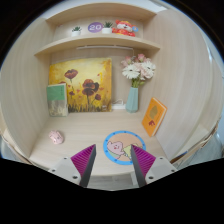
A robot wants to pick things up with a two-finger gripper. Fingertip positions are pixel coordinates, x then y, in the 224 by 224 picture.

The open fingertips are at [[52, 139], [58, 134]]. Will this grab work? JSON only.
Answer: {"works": false, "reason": "too_narrow"}

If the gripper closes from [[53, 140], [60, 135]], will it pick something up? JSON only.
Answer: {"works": false, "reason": "too_narrow"}

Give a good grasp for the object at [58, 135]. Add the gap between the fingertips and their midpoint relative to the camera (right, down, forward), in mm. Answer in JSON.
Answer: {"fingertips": [[51, 142], [62, 134]], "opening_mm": 86, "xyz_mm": [-310, 149, 400]}

